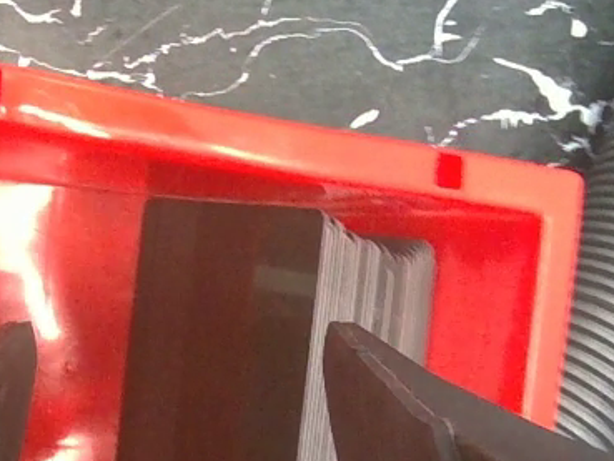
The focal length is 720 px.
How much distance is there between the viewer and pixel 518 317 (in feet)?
0.55

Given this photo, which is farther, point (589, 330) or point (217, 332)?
point (589, 330)

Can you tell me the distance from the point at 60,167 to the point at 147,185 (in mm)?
22

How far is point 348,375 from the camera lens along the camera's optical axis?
13.0 cm

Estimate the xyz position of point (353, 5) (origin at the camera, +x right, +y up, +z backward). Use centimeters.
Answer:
(1.3, 6.9, -22.9)

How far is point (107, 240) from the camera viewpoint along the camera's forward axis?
0.621 ft

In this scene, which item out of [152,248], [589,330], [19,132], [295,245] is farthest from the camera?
[589,330]

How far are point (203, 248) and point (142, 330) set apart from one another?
1.20 inches

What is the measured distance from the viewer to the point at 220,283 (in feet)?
0.58

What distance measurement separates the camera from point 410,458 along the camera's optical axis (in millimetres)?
96

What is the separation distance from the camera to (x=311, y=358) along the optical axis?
6.48 inches

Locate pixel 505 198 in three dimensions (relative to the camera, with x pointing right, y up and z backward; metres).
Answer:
(0.039, 0.006, -0.155)

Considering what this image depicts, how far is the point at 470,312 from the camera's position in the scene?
7.05 inches

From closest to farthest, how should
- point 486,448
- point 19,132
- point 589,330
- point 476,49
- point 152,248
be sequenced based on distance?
point 486,448
point 19,132
point 152,248
point 589,330
point 476,49

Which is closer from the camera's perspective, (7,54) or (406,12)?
(7,54)

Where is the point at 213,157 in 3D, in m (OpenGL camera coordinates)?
(-0.016, 0.013, -0.124)

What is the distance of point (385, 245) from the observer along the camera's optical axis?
182 mm

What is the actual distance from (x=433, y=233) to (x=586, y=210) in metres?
0.08

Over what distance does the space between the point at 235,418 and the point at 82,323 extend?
49mm

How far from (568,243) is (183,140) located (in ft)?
0.30

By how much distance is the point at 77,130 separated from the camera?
11.2 cm

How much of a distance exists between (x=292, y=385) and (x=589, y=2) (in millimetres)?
190

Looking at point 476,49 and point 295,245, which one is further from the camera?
point 476,49
